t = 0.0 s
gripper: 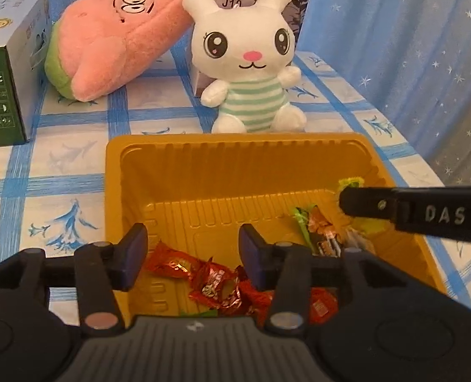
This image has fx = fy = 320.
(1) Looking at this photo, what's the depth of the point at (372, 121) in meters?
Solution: 0.498 m
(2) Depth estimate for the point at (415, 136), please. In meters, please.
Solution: 0.912 m
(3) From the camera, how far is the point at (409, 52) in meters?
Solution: 0.628 m
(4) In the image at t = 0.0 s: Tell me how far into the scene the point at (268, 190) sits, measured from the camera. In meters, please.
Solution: 0.336 m
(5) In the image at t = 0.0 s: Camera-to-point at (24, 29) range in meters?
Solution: 0.273 m
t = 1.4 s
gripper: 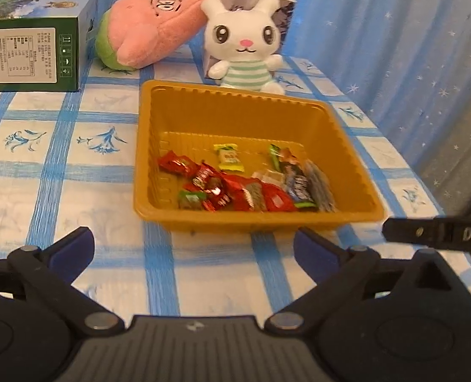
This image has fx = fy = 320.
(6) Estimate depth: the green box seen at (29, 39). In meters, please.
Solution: 0.353 m
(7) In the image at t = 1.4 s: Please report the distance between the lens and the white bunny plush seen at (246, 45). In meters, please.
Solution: 0.452 m
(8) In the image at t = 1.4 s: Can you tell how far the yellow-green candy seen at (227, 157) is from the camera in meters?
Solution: 0.406 m
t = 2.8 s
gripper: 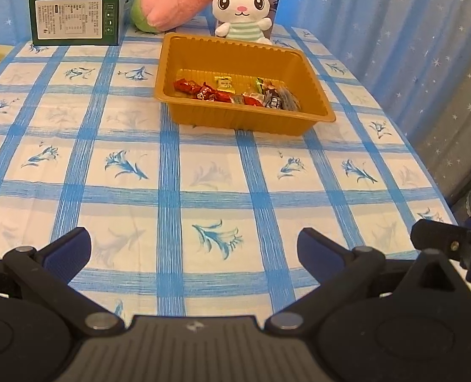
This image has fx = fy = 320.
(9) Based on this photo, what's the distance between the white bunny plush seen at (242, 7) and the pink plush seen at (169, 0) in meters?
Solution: 0.170 m
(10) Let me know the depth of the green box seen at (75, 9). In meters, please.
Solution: 0.510 m
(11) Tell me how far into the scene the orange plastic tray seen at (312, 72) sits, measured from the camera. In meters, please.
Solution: 0.538 m
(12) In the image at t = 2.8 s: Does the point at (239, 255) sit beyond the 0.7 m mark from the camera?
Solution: No
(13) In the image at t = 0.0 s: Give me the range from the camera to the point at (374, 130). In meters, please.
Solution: 0.481 m
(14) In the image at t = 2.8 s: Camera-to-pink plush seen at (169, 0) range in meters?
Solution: 0.598 m
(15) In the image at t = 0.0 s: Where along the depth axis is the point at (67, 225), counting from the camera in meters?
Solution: 0.265 m
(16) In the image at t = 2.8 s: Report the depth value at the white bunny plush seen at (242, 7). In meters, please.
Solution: 0.574 m
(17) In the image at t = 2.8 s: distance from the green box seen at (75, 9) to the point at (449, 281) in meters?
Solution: 0.706 m
